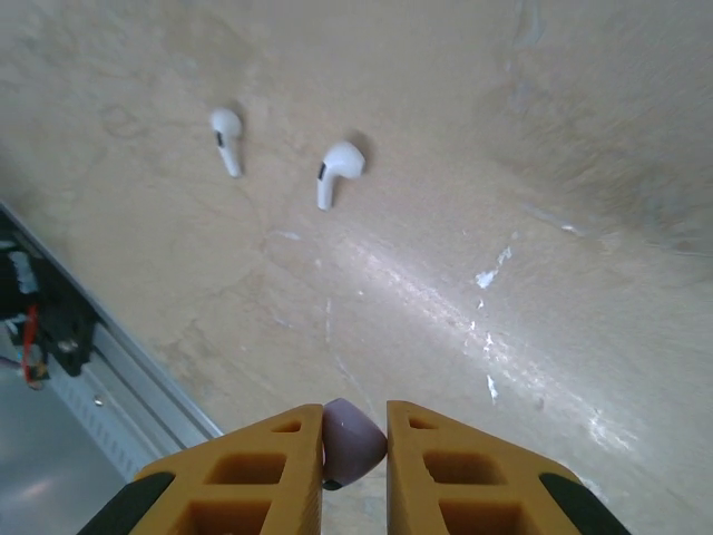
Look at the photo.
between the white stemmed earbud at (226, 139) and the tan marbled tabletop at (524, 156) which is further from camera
white stemmed earbud
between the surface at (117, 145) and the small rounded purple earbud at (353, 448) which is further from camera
surface at (117, 145)
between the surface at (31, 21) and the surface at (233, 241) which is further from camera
surface at (31, 21)
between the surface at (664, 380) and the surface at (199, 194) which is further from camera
surface at (199, 194)
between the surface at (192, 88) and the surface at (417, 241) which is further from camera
surface at (192, 88)
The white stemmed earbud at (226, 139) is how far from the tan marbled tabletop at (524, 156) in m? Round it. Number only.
0.14
